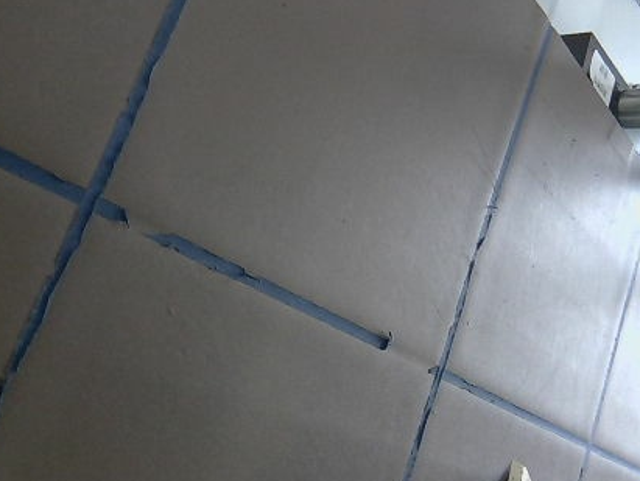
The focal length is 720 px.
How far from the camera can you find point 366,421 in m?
0.614

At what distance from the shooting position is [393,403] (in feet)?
2.094

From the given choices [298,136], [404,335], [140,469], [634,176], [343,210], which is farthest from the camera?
[634,176]

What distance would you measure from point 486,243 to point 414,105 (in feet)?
0.598

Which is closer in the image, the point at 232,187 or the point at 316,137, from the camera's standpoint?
the point at 232,187

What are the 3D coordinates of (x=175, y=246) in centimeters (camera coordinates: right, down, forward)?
(-9.1, 0.4, 46.2)

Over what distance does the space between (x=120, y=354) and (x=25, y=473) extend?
0.269ft

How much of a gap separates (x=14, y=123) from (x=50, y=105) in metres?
0.022

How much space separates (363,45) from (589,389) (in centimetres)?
60.5

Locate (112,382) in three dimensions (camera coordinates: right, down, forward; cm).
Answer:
(-12.4, 8.5, 43.9)

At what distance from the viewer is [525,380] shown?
0.811 m

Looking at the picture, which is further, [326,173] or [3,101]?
[326,173]

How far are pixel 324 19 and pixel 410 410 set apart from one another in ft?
1.149

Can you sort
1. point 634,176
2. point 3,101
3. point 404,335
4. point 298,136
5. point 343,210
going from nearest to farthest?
1. point 3,101
2. point 298,136
3. point 343,210
4. point 404,335
5. point 634,176

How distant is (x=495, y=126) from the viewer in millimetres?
721

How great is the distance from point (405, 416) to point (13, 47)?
443 mm

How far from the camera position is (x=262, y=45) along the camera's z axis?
1.635 ft

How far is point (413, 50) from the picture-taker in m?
0.616

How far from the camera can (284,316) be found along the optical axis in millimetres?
535

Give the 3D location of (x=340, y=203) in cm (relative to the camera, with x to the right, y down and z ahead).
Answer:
(1.6, -2.9, 56.8)

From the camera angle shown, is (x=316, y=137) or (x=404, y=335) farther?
(x=404, y=335)

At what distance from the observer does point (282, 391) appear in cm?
54.0

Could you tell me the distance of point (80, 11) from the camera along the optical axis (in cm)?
40.6
